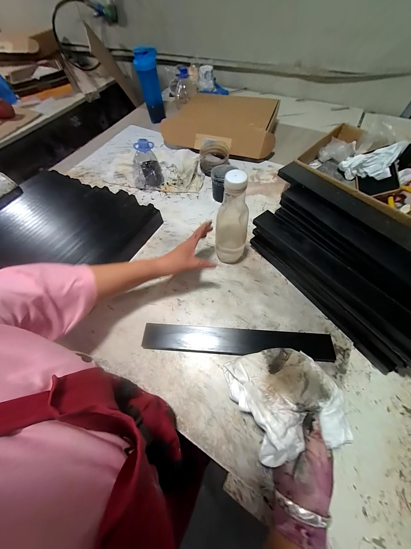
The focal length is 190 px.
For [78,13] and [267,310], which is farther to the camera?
[78,13]

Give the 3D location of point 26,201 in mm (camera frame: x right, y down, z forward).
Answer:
(-612, -250, 646)

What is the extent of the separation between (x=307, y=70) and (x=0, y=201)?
1318 millimetres

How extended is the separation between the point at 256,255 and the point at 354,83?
98.2 centimetres

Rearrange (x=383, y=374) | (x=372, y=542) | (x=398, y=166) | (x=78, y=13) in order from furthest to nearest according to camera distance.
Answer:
(x=78, y=13) > (x=398, y=166) > (x=383, y=374) > (x=372, y=542)

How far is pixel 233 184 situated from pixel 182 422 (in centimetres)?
43.3

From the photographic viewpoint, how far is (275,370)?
33.7 centimetres

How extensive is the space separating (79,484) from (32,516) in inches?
1.17

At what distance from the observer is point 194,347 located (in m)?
0.39

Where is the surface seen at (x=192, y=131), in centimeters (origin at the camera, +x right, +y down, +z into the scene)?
(-6.7, -73.6, 96.9)

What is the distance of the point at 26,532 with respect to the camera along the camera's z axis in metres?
0.12

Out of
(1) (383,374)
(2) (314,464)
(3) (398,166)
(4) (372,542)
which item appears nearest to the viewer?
(2) (314,464)

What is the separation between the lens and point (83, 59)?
1.63 metres

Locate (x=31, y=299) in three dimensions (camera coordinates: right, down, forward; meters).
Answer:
(-0.242, 0.035, 0.263)

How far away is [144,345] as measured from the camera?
40.4 centimetres

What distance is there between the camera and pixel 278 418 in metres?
0.27

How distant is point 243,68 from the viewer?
3.221 ft

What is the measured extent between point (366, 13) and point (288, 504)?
50.40 inches

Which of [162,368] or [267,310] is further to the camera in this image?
[267,310]

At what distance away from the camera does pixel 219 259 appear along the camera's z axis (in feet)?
1.67

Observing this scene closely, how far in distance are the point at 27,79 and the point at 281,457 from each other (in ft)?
7.91

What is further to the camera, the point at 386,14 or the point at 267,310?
the point at 386,14

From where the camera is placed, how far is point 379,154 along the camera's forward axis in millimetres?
461
